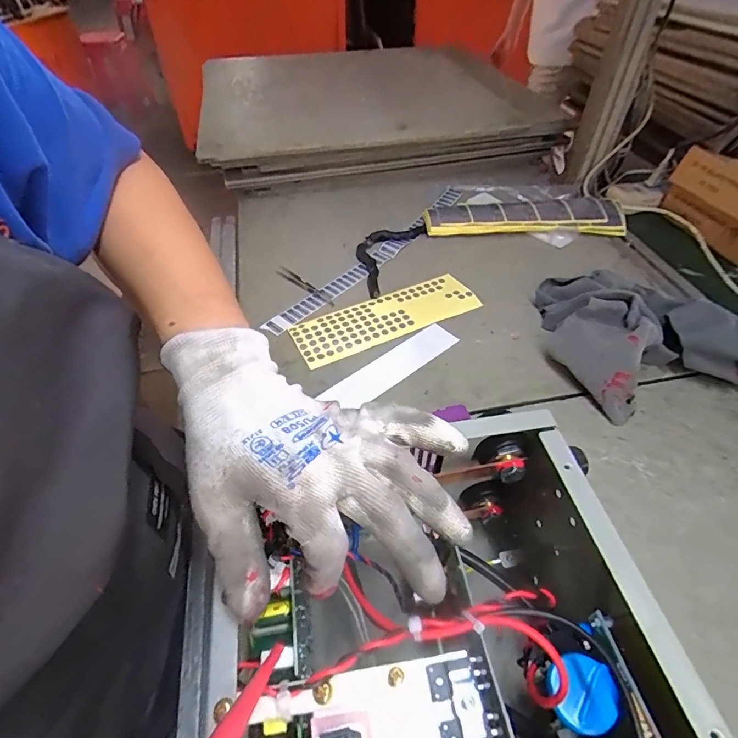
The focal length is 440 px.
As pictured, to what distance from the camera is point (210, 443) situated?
0.222 metres

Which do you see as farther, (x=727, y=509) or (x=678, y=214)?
(x=678, y=214)

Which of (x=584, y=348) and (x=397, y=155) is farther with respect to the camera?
(x=397, y=155)

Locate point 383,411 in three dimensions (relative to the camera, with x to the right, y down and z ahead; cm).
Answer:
(0.8, 2.4, 25.1)

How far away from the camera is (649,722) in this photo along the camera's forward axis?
0.208 meters

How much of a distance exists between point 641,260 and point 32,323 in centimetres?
79.2

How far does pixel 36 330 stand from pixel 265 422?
107mm

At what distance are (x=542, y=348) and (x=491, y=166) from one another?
50.7cm

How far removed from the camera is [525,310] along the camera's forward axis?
608 mm

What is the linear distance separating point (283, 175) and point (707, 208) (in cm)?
72.5

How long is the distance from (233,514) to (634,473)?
0.406 m

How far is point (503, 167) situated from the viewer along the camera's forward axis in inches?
34.78

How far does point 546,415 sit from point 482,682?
0.540ft

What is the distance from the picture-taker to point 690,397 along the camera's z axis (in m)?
0.514

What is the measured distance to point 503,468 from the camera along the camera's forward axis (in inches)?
12.24

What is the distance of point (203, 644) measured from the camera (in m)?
0.334

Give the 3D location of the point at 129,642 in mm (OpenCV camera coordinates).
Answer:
(-155, 177, 284)

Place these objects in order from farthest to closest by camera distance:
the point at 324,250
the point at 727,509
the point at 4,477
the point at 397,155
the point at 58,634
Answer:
the point at 397,155, the point at 324,250, the point at 727,509, the point at 58,634, the point at 4,477

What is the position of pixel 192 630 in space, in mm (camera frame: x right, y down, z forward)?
(-139, 205, 345)

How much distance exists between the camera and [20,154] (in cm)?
20.4

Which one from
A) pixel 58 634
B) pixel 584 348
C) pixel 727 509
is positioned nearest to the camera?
pixel 58 634

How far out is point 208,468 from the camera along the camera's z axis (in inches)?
8.64

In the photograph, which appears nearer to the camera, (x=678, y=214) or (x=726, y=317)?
(x=726, y=317)
